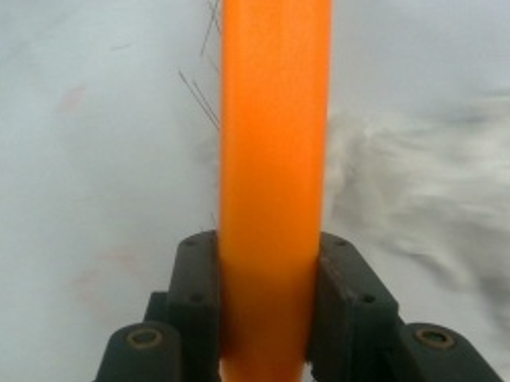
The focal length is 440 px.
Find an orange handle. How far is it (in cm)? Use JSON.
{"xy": [275, 29], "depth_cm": 8.1}
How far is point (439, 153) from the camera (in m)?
0.149
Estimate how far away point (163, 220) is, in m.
0.175
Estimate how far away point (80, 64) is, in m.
0.196
